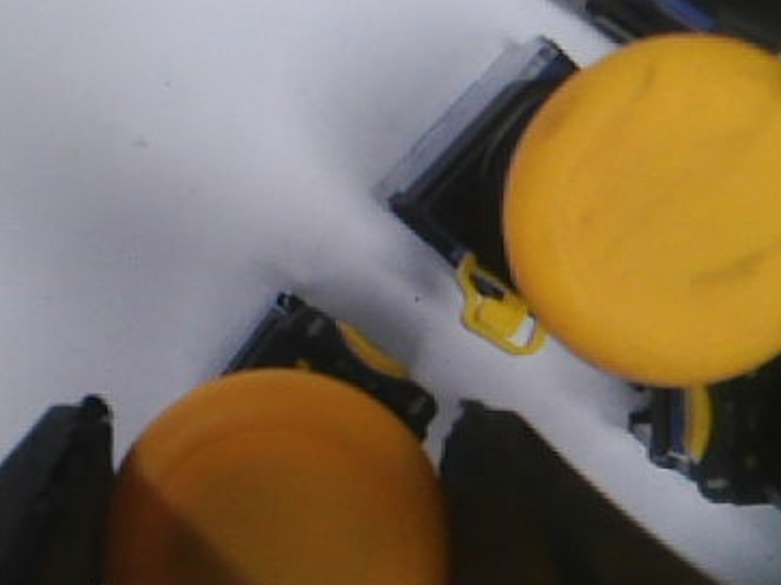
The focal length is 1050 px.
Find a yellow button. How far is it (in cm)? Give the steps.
Location: (680, 201)
Edges: (602, 367), (760, 49)
Size in the image = sqrt((760 - 602)^2 + (367 - 49)^2) = 355 px
True size ≈ 3.8 cm
Depth = focal length * true size / size in the image = 1050 * 3.8 / 355 = 11.2 cm
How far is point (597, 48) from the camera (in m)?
0.186
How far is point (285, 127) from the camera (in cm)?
18.5
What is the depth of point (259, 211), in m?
0.186
